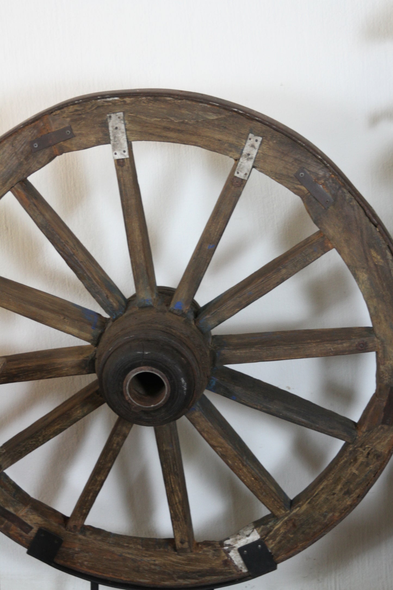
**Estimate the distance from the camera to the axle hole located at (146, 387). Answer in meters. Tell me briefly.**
1.98 m, roughly.

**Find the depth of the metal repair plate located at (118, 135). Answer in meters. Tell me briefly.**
Close to 1.91 m.

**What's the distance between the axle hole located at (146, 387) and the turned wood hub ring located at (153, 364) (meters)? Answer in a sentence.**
I get 0.12 m.

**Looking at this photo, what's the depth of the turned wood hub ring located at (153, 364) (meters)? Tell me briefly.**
1.88 m from the camera.

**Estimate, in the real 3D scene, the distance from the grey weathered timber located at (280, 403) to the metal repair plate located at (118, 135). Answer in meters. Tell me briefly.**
Somewhere around 0.74 m.

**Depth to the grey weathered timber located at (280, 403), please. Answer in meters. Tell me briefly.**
2.03 m.

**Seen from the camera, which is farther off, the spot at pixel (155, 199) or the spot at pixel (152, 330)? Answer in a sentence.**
I'd go with the spot at pixel (155, 199).

